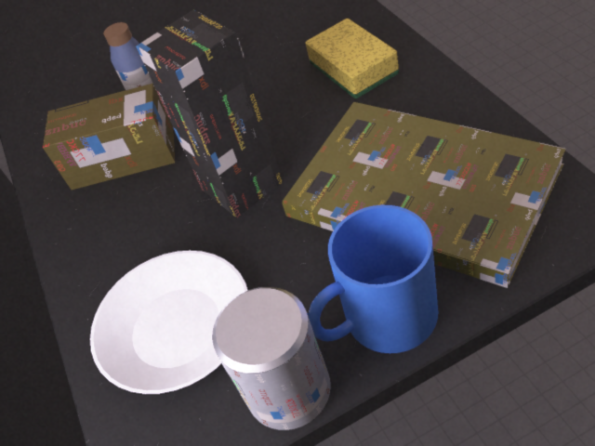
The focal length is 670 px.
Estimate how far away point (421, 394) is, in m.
1.53
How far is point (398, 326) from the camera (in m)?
0.55
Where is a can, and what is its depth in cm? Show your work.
Pixel: (272, 357)
Endpoints: (230, 376), (316, 341)
Apparent size = √((316 − 230)² + (376 − 341)²) = 93 px
Real size ≈ 7.0 cm
Distance from the camera = focal length × real size / apparent size = 670 × 7.0 / 93 = 50.4 cm
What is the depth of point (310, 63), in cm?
87.3
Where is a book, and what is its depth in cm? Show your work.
Pixel: (435, 180)
Endpoints: (321, 148), (538, 219)
Apparent size = √((538 − 321)² + (219 − 148)²) = 228 px
Real size ≈ 23.8 cm
Distance from the camera = focal length × real size / apparent size = 670 × 23.8 / 228 = 69.9 cm
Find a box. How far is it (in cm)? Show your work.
Pixel: (110, 137)
Endpoints: (97, 98), (118, 176)
Apparent size = √((118 − 97)² + (176 − 98)²) = 81 px
Real size ≈ 9.4 cm
Distance from the camera = focal length × real size / apparent size = 670 × 9.4 / 81 = 77.8 cm
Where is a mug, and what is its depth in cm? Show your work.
Pixel: (381, 259)
Endpoints: (366, 347), (395, 206)
Apparent size = √((395 − 366)² + (347 − 206)²) = 144 px
Real size ≈ 12.8 cm
Distance from the camera = focal length × real size / apparent size = 670 × 12.8 / 144 = 59.6 cm
